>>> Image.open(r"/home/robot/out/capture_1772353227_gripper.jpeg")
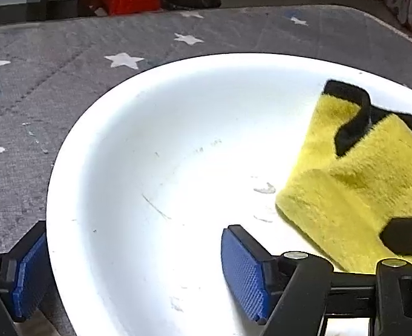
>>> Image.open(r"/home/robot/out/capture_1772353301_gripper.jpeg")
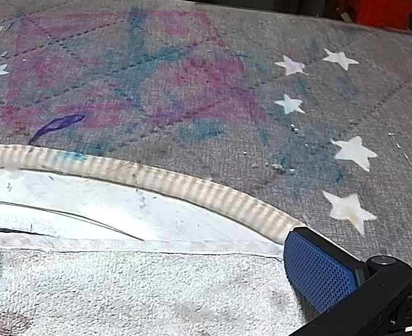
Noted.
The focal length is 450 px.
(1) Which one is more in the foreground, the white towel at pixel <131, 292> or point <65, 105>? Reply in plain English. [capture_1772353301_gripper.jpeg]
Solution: The white towel at pixel <131, 292>, it seems.
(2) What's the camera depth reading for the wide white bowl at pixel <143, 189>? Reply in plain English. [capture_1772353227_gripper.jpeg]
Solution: Depth: 18.3 cm.
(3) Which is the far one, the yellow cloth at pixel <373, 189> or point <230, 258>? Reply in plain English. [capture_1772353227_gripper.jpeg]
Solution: The more distant is the yellow cloth at pixel <373, 189>.
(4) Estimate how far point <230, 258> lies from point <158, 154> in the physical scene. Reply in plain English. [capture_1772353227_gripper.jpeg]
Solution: They're about 6.9 cm apart.
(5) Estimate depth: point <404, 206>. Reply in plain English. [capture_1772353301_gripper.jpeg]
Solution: The camera is 18.9 cm from point <404, 206>.
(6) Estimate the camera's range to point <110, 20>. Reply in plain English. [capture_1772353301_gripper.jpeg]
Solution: About 29.1 cm.
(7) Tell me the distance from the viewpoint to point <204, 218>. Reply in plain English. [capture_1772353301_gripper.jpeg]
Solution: I'd say 17.3 cm.
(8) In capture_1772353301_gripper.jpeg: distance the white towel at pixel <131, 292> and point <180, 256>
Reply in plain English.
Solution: It comes to 2.3 cm.
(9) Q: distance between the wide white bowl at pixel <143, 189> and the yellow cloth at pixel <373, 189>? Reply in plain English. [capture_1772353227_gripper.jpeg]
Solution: Straight line: 9.9 cm.
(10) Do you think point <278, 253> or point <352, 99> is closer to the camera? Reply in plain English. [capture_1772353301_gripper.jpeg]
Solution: It's point <278, 253>.
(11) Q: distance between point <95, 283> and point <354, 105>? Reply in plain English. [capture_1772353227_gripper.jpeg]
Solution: Around 15.5 cm.
